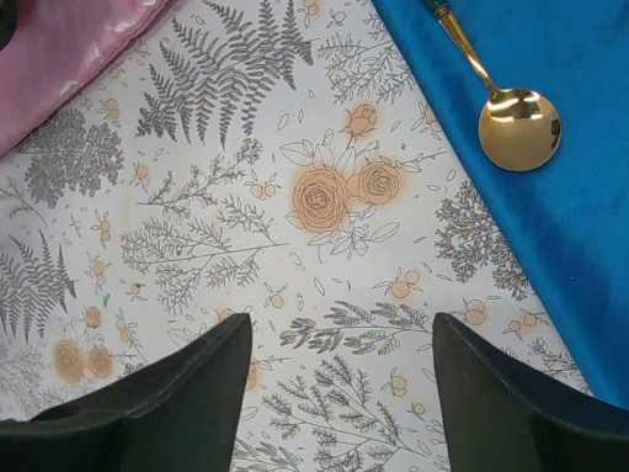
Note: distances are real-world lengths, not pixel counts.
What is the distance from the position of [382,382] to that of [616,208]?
0.17 meters

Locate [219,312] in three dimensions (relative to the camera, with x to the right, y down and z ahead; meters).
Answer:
(-0.070, 0.057, 0.360)

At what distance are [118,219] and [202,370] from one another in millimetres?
331

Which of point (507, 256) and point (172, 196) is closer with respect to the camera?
point (507, 256)

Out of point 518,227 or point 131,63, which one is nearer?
point 518,227

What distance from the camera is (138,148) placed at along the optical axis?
384mm

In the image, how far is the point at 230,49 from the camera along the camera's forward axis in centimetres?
34.0

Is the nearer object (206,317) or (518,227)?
(518,227)

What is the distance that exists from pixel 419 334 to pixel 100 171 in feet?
0.94

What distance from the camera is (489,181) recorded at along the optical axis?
0.26 m

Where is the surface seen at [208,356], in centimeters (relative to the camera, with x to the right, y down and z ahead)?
(-2.3, 2.6, 10.4)

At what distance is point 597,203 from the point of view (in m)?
0.24

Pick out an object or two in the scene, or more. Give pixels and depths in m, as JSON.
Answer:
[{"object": "spoon", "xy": [521, 127], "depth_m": 0.246}]

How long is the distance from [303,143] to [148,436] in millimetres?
263

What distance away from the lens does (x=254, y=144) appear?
0.34m

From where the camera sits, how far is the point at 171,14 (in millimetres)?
361

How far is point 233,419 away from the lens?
124 millimetres

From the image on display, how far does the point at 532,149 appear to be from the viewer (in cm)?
24.3
